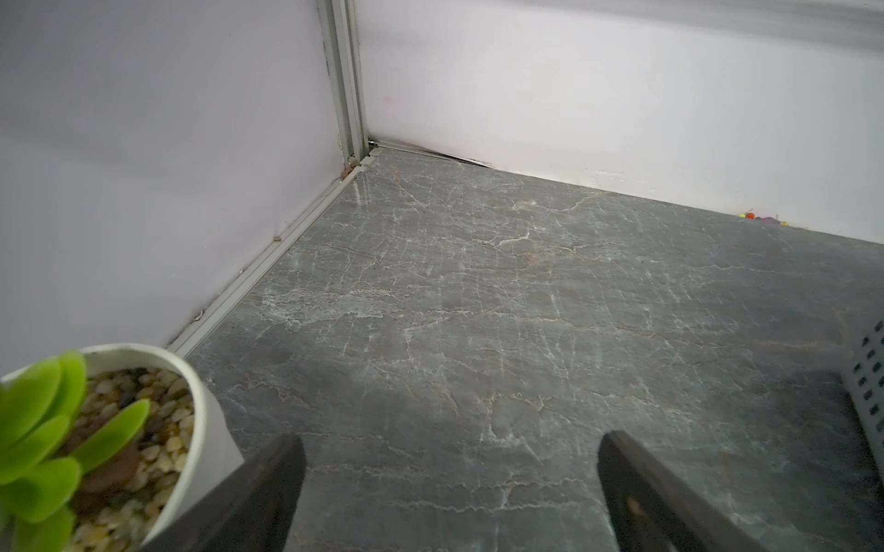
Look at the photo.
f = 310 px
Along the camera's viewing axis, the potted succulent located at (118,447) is 9.2cm out.
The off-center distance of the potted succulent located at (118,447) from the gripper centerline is 9.7cm left.
